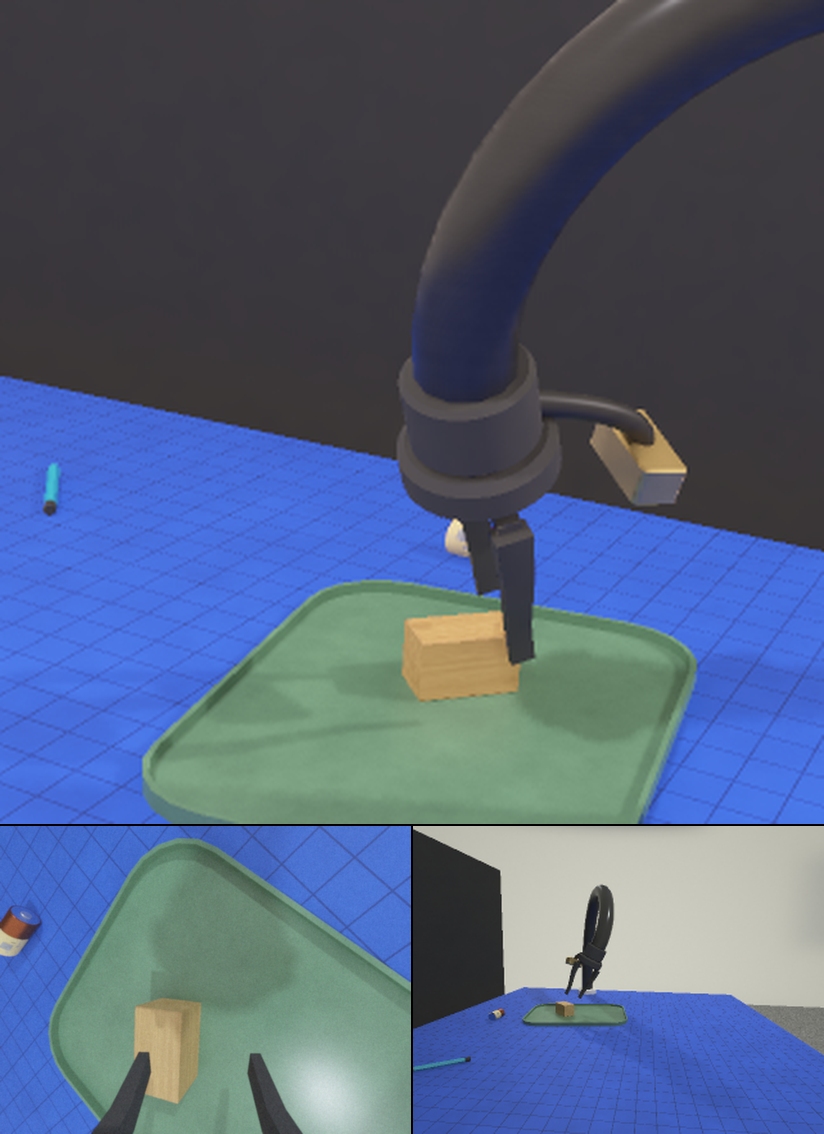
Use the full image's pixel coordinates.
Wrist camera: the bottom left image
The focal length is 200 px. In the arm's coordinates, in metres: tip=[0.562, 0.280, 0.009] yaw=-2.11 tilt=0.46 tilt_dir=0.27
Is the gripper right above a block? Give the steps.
Block: at (169, 1045)
Going straight down, the gripper lands at: (224, 1030)
Offset right in the picture ~ -0.028 m
Offset up in the picture ~ -0.002 m
Picture right, in the arm's axes = (cos(yaw), sin(yaw)) = (cos(-2.11), sin(-2.11)) = (-0.513, -0.858)
Picture up, in the arm's axes = (-sin(yaw), cos(yaw)) = (0.858, -0.513)
Move = offset right * picture right + offset up * picture up = -0.028 * (-0.513, -0.858) + (-0.002) * (0.858, -0.513) = (0.013, 0.025) m
New position = tip + move = (0.562, 0.280) + (0.013, 0.025) = (0.575, 0.305) m
Distance to move = sqrt(0.013**2 + 0.025**2) = 0.028 m
Lined up (within 0.02 m)? 0.028 >= 0.02, so no
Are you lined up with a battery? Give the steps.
Battery: at (17, 929)
Going straight down, the gripper lands at: (224, 1030)
Offset right in the picture ~ -0.208 m
Offset up in the picture ~ 0.081 m
Picture right, in the arm's axes = (cos(yaw), sin(yaw)) = (cos(-2.11), sin(-2.11)) = (-0.513, -0.858)
Picture up, in the arm's axes = (-sin(yaw), cos(yaw)) = (0.858, -0.513)
Move = offset right * picture right + offset up * picture up = -0.208 * (-0.513, -0.858) + 0.081 * (0.858, -0.513) = (0.176, 0.137) m
New position = tip + move = (0.562, 0.280) + (0.176, 0.137) = (0.738, 0.417) m
Distance to move = sqrt(0.176**2 + 0.137**2) = 0.223 m
Lined up (within 0.02 m)? 0.223 >= 0.02, so no
